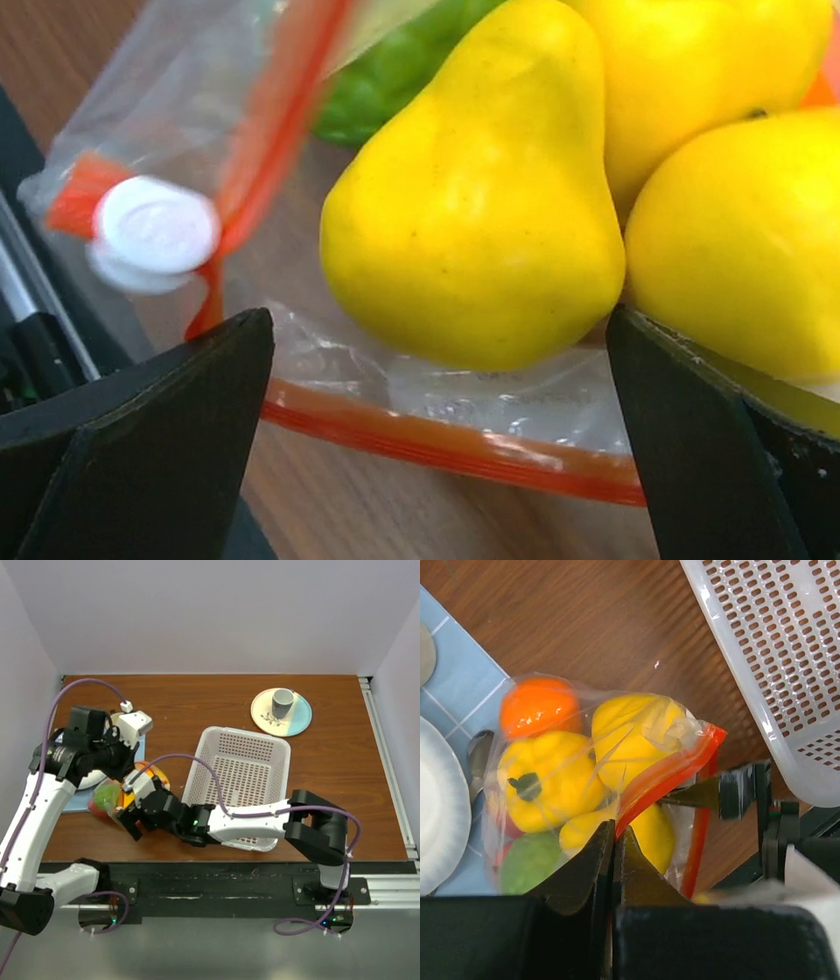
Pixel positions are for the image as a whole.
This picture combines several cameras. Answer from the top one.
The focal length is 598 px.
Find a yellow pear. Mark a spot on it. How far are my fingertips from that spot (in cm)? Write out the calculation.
Where the fingertips would meet: pixel (436, 321), depth ≈ 14.9 cm
Yellow pear: pixel (470, 196), depth ≈ 12.0 cm
Forward = object depth - fingertip depth = 12.0 - 14.9 = -2.9 cm
Right of the fingertips ≈ 0.7 cm
Down from the fingertips ≈ -2.9 cm
Distance = √(forward² + right² + down²) = √((-2.9)² + 0.7² + (-2.9)²) = 4.2 cm
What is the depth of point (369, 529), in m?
0.235
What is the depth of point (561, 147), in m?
0.125
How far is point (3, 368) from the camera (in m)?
0.247
